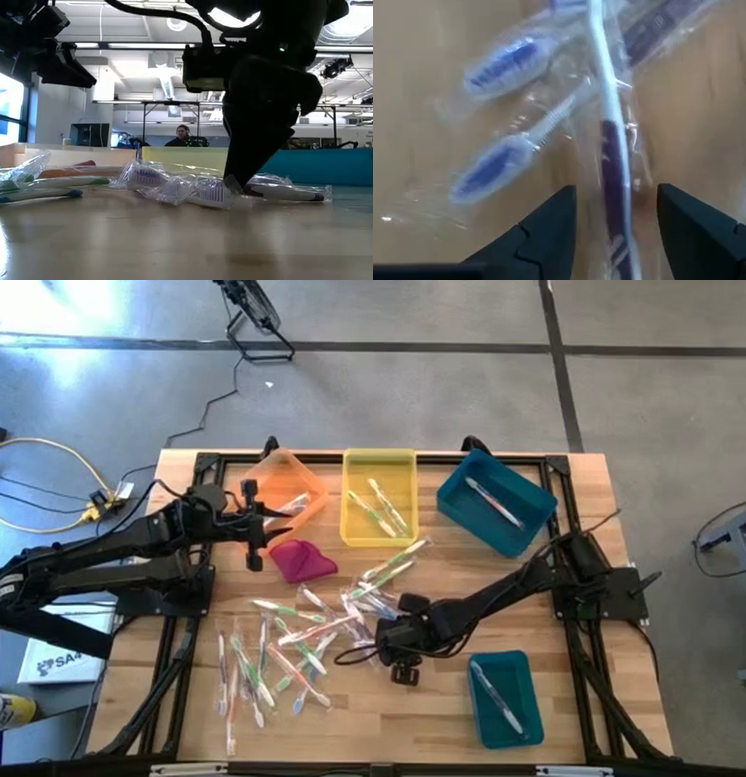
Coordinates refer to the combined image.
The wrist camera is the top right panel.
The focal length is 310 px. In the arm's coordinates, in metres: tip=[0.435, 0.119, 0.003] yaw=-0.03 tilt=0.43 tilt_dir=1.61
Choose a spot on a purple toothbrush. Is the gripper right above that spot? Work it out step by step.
Purple toothbrush: pixel (609, 176)
Where the gripper would land: (622, 194)
Error right in the picture ≈ -0.004 m
Error up in the picture ≈ 0.007 m
Picture right, in the arm's axes = (cos(yaw), sin(yaw)) = (cos(-0.03), sin(-0.03)) = (1.000, -0.030)
Picture up, in the arm's axes = (-sin(yaw), cos(yaw)) = (0.030, 1.000)
Move = error right × picture right + error up × picture up = -0.004 × (1.000, -0.030) + 0.007 × (0.030, 1.000) = (-0.004, 0.007) m
New position = tip + move = (0.435, 0.119) + (-0.004, 0.007) = (0.431, 0.126) m
Length of the move = √((-0.004)² + 0.007²) = 0.008 m
Lined up (within 0.02 m)? 0.008 < 0.02, so yes
